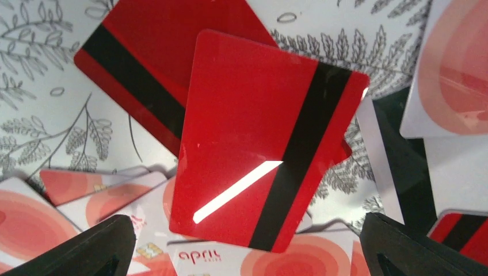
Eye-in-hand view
If the glossy red card at (273, 103) were picked up and set down at the pale VIP card at (90, 209), it would have traveled across the image to the left.
the on-screen vertical direction for getting the glossy red card at (273, 103) to the pale VIP card at (90, 209) is down
